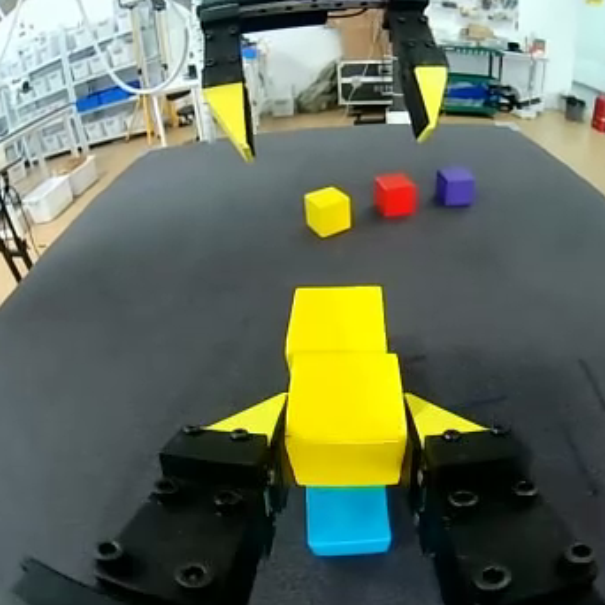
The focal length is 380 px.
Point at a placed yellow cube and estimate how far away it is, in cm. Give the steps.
Position in the image: (336, 324)
Opposite edges: (287, 327), (384, 320)
Span in pixels = √((384 − 287)² + (327 − 320)²) = 97 px
Actual span ≈ 3.0 cm
Distance = focal length × actual span / span in pixels = 380 × 3.0 / 97 = 11.8 cm
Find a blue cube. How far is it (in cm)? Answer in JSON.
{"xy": [351, 519], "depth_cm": 11.2}
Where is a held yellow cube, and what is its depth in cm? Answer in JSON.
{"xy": [344, 416], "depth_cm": 8.4}
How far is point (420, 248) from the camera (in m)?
0.307
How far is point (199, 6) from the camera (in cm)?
16.3
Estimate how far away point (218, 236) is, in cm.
33.3
